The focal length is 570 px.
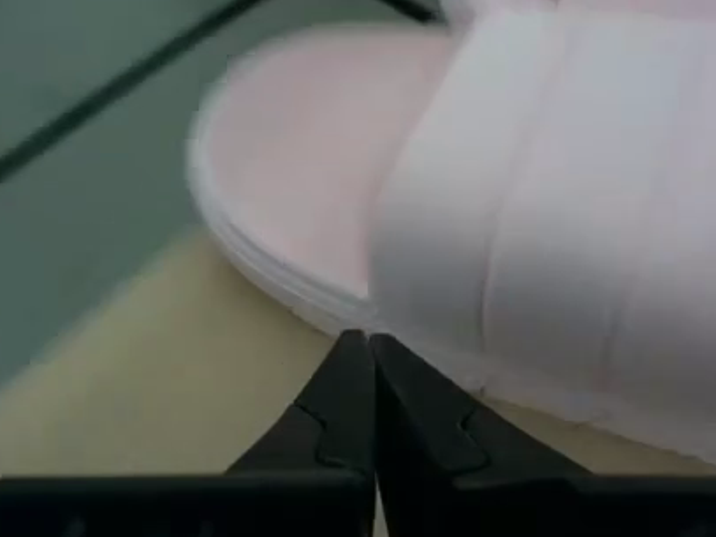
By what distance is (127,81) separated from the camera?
1.353 meters

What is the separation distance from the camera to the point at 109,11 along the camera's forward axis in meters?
1.477

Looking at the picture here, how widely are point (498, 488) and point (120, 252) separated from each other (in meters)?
1.172

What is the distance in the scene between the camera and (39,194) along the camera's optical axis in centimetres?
116.9

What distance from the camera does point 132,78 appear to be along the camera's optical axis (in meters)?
1.360

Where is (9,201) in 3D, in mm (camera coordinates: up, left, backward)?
(142, 742, -1153)

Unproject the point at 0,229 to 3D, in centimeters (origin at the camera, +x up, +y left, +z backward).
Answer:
(8.0, 73.9, -111.9)

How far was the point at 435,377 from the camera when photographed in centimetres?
8.6

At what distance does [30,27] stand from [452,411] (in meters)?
1.737

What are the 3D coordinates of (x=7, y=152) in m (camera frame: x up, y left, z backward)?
(0.262, 0.792, -1.221)

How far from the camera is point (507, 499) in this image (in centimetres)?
4.8

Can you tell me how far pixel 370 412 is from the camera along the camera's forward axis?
0.074 metres

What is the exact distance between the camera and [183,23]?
1.468 m

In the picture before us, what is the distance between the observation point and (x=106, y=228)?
3.736ft

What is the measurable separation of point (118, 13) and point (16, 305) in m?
0.872

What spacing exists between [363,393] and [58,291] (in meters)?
1.146

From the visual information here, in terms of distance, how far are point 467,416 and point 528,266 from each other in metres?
0.042
